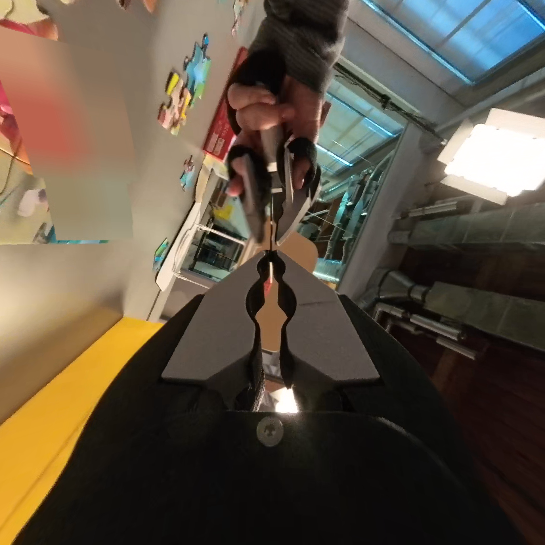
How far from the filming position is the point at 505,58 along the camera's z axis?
2548 mm

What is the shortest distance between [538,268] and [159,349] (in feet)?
9.151

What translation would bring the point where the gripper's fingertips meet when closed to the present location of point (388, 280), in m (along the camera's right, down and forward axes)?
(1.518, 0.120, 2.846)

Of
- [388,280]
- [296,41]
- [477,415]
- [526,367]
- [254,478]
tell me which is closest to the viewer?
[254,478]

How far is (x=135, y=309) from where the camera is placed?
16.47 inches

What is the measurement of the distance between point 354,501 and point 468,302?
8.440 feet

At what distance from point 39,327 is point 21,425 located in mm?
80

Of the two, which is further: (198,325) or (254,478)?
(198,325)

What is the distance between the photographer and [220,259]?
16.251ft

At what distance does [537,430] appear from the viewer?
162.1 cm

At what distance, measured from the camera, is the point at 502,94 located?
2287mm

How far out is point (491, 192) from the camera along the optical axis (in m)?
0.918

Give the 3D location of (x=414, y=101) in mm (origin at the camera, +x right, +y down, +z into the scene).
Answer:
(1843, -2227, 2972)

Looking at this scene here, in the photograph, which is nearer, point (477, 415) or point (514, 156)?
point (514, 156)

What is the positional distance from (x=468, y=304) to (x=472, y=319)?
14.0 centimetres

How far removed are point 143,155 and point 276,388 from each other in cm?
265.4

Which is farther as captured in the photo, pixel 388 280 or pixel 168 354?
pixel 388 280

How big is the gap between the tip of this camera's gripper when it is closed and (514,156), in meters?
1.255

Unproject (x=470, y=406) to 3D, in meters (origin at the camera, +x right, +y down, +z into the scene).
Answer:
(1.759, 1.190, 2.034)

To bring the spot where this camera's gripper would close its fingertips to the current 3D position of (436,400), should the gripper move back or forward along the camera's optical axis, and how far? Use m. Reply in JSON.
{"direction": "back", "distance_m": 0.094}

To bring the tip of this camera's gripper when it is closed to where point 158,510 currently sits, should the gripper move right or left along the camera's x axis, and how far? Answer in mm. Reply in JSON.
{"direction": "left", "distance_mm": 20}

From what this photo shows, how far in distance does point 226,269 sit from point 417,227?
351.0 cm

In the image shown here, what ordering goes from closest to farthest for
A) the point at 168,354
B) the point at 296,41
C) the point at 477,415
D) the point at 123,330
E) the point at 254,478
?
the point at 254,478 < the point at 168,354 < the point at 296,41 < the point at 123,330 < the point at 477,415

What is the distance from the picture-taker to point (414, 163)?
3215 millimetres

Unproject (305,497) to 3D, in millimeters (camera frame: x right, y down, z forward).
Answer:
(6, 41, 41)

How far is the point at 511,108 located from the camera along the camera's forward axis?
2207 mm

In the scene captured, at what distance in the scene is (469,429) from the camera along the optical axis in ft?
6.530
